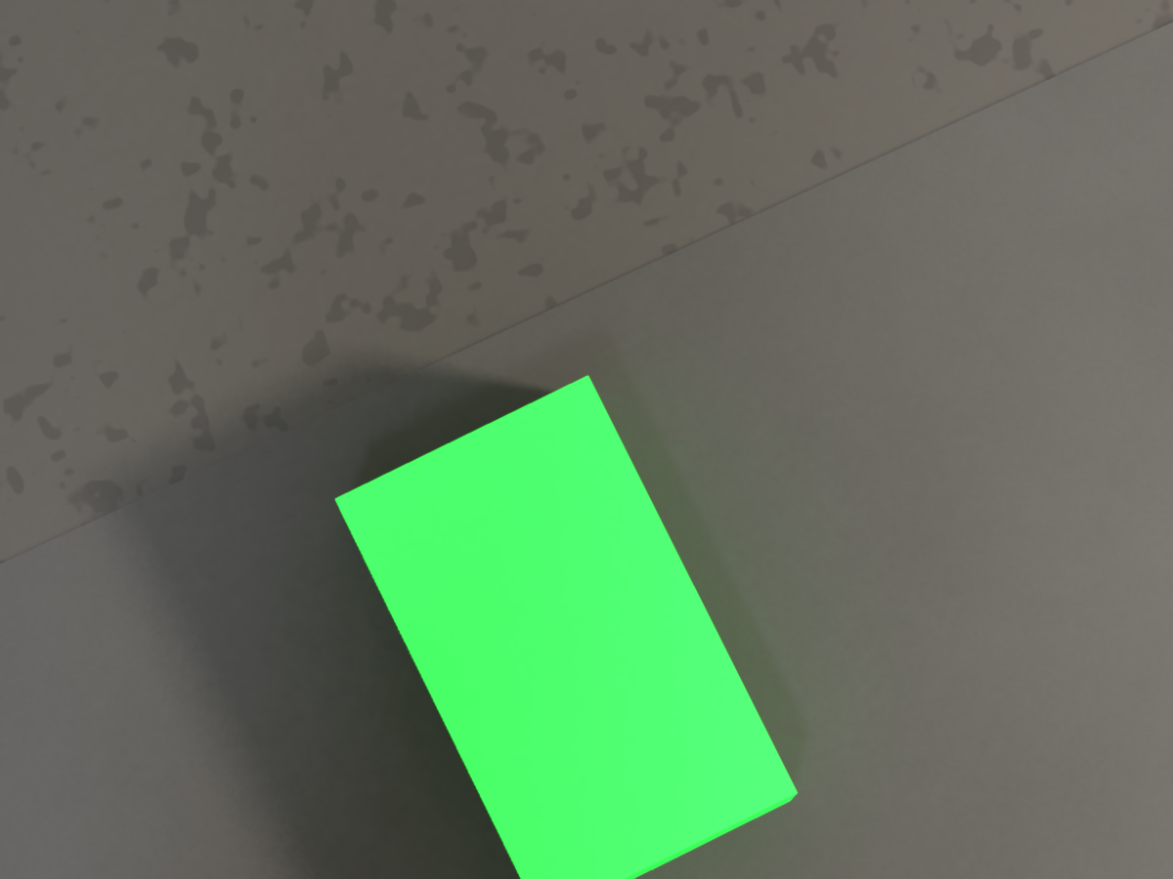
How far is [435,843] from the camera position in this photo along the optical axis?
0.601 metres

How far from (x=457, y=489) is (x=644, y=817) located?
55mm

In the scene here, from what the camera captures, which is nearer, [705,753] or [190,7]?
[705,753]

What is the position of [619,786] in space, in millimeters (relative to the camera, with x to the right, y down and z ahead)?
(5, 50, 582)

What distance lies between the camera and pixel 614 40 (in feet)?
2.033

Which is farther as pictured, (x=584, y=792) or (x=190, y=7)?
(x=190, y=7)

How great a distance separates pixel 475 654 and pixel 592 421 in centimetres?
3.8

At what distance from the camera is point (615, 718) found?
0.583 meters

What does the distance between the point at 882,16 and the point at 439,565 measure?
0.369 ft

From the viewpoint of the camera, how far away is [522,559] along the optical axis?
586mm

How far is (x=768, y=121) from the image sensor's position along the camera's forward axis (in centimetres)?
61.8

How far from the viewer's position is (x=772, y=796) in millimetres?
581

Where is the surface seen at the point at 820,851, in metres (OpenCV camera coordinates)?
(0.035, 0.062, 0.601)

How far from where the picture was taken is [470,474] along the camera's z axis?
0.588 m

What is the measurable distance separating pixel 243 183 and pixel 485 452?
62 millimetres

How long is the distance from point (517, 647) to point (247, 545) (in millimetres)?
49

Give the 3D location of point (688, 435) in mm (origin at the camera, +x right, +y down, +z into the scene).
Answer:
(16, -1, 610)

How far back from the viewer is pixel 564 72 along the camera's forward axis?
61.9 centimetres

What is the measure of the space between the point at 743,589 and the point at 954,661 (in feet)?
0.110

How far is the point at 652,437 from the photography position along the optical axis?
0.610m
